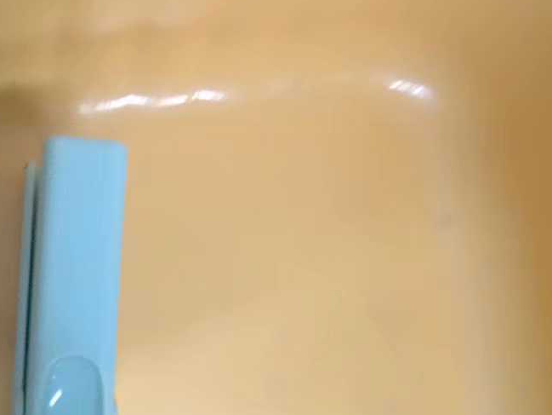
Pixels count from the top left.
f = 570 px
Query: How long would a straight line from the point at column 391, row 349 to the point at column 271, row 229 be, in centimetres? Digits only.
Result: 5.1
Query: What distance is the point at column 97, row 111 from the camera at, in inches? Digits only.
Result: 6.4
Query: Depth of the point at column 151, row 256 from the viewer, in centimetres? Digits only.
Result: 16.5
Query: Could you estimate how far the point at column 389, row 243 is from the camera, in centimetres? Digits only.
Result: 19.8
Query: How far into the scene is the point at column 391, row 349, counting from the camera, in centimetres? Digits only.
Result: 19.4
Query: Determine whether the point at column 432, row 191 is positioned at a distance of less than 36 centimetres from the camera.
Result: Yes.
